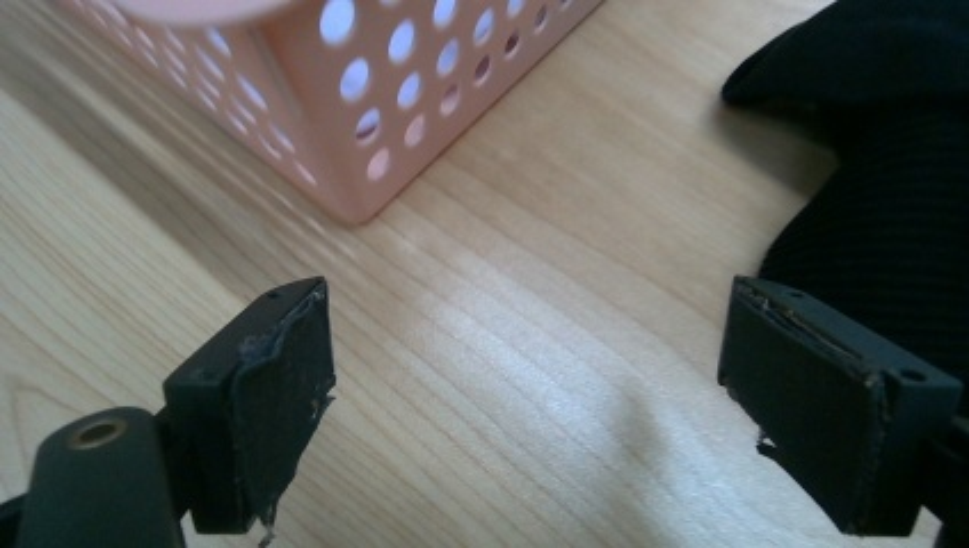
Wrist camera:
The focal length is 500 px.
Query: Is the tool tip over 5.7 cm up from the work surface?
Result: No.
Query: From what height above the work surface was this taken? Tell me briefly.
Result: The camera is at 14 cm.
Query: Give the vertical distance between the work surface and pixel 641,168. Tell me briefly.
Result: Its height is 0 cm.
